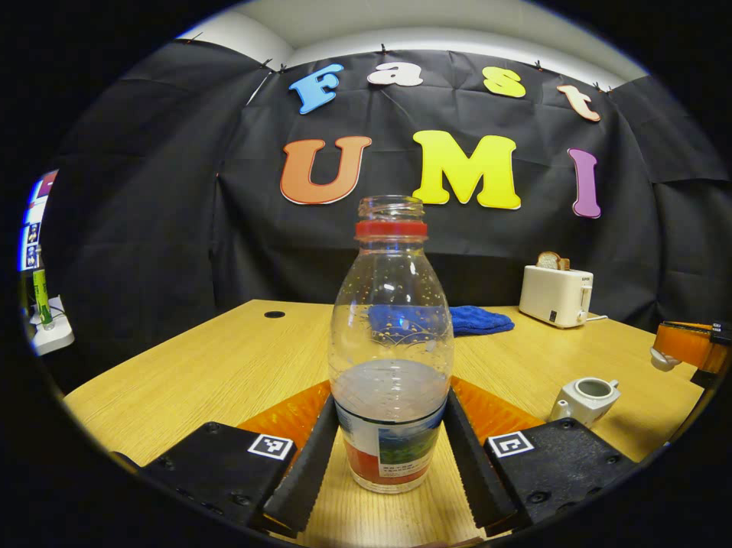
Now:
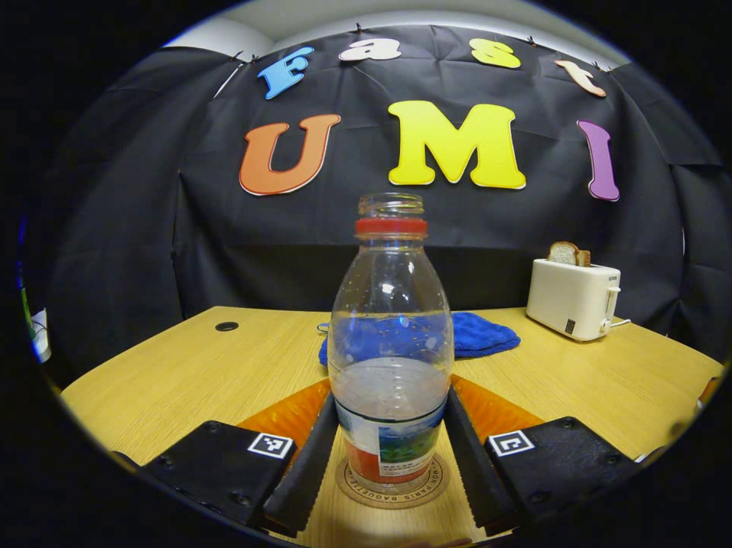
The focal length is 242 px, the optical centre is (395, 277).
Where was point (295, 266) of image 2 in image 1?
[331, 266]
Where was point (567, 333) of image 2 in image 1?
[551, 321]
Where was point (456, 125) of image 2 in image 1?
[467, 154]
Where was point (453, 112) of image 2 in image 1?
[466, 142]
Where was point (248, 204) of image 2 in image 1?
[289, 210]
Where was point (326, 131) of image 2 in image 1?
[359, 151]
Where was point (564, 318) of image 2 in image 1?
[548, 310]
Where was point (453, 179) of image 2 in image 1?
[463, 200]
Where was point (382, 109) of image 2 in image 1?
[407, 136]
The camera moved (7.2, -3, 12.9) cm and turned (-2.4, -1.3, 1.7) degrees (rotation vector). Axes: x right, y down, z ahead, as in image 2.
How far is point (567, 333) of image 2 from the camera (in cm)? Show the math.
In image 1: (551, 321)
Lens distortion: too large to triangulate
Depth by eye ≈ 37.1 cm
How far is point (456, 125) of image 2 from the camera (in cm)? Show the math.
In image 1: (467, 154)
Lens distortion: too large to triangulate
Depth by eye ≈ 48.7 cm
